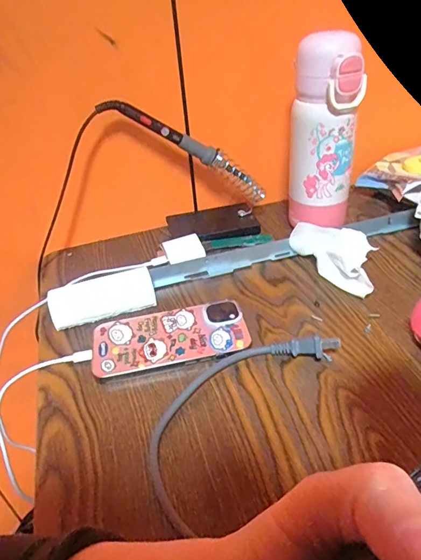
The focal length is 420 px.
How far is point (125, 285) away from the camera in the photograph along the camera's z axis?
0.43 meters

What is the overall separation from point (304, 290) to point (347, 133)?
171 millimetres

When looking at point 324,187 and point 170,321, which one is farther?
point 324,187

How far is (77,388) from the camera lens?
374 mm

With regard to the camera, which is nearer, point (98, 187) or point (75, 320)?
point (75, 320)

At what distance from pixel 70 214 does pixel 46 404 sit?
0.24 metres

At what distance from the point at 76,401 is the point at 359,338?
10.19 inches

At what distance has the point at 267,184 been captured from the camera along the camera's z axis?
0.64m

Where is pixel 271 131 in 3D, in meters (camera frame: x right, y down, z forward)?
(0.085, -0.209, 0.594)

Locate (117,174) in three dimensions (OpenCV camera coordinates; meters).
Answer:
(-0.122, -0.137, 0.553)

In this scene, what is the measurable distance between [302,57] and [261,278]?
0.732ft

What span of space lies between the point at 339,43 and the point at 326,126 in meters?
0.08

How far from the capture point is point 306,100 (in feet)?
1.42

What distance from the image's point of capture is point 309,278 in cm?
45.9

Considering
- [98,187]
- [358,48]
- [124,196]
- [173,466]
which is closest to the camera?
[173,466]

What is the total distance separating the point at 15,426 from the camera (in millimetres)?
731

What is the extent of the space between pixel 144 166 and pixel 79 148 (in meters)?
0.14

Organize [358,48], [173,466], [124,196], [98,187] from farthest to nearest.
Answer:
[124,196]
[98,187]
[358,48]
[173,466]

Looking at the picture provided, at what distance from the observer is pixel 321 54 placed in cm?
39.3

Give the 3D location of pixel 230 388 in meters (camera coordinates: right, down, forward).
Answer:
(0.017, 0.092, 0.358)

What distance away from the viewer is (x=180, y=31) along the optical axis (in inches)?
16.87

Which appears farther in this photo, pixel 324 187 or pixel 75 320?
pixel 324 187

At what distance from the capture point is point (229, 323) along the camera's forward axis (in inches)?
15.90
